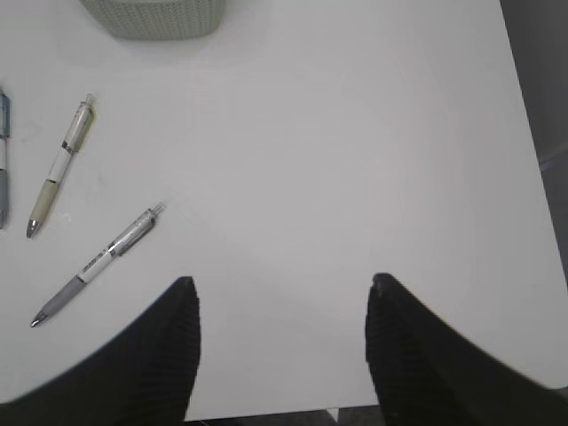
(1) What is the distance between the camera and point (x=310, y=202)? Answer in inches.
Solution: about 17.0 inches
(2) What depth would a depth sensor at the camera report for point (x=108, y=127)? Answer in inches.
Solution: about 17.1 inches
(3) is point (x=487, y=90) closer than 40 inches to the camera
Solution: yes
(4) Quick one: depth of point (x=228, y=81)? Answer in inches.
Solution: about 18.0 inches
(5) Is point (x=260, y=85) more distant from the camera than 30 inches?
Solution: no
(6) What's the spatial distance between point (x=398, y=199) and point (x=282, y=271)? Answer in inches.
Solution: about 5.4 inches
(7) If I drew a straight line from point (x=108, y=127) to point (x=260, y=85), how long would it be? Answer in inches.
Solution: about 6.2 inches
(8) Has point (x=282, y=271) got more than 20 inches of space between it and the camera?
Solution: no
